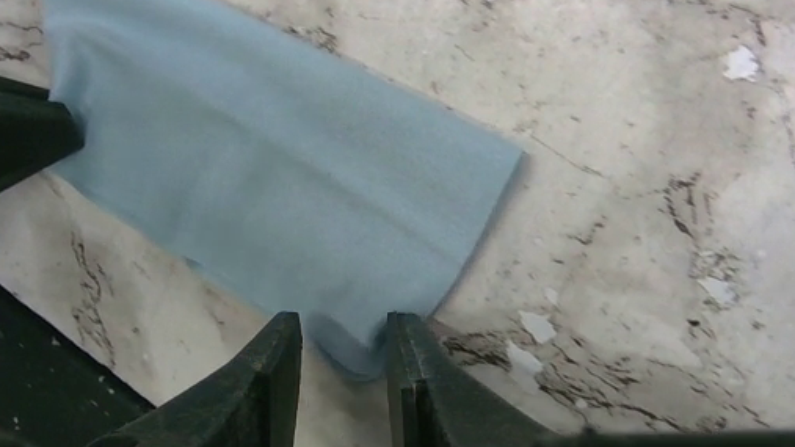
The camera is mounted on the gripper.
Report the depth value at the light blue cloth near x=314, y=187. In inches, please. 6.1 inches
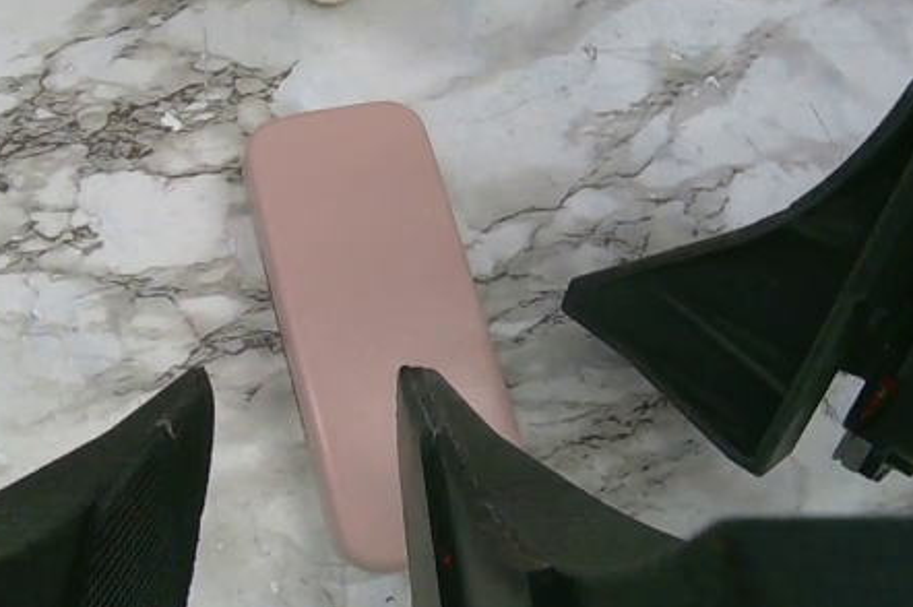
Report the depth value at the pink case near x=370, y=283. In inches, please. 11.0 inches
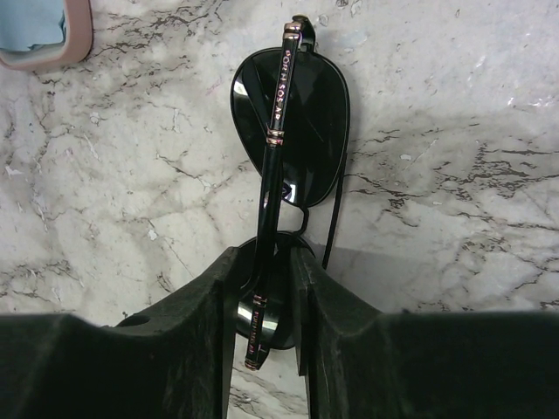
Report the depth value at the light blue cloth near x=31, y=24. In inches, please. 7.4 inches
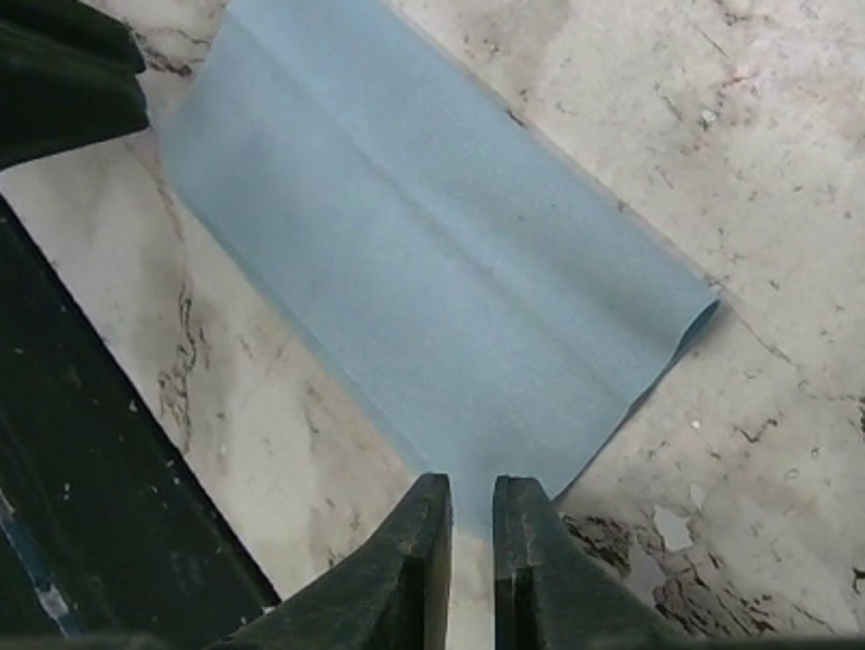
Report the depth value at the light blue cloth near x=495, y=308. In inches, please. 6.7 inches
